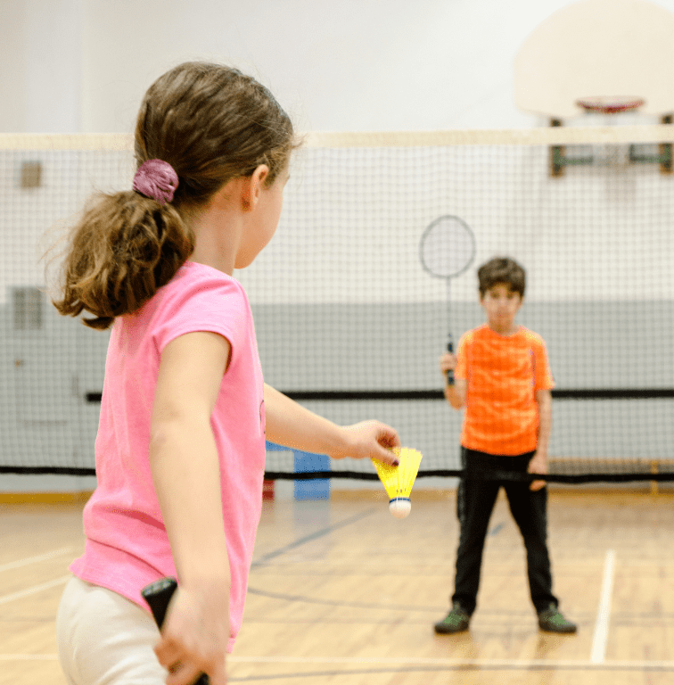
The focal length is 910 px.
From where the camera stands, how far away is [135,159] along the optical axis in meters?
1.20

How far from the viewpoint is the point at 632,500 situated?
865cm

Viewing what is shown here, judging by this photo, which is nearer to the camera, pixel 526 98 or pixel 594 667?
pixel 594 667

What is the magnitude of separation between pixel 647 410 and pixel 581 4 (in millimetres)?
3713

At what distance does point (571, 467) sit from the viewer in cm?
861

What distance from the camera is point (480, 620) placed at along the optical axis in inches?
168

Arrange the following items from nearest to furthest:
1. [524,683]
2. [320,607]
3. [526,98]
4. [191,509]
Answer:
[191,509] < [524,683] < [320,607] < [526,98]

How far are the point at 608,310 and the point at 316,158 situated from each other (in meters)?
3.11

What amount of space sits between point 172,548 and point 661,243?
8425 mm

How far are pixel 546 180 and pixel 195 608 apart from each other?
332 inches

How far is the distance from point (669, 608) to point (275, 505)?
4730 millimetres

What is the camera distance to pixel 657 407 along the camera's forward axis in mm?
8617

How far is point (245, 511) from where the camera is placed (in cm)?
109

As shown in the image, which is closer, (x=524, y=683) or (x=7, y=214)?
(x=524, y=683)

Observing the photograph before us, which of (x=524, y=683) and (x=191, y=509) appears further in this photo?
(x=524, y=683)

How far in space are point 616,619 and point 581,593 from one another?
2.06 feet

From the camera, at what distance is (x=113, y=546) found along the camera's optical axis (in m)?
1.03

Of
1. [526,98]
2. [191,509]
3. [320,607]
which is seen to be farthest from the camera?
[526,98]

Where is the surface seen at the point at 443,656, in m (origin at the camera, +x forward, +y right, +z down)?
(3.64, 0.43, 1.25)

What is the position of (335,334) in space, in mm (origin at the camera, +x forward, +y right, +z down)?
(8789, -13, -82)

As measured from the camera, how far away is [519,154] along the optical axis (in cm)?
884

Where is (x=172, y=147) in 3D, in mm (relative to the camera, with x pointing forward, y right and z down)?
(1108, -200, -237)

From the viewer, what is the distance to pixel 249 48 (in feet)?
29.7
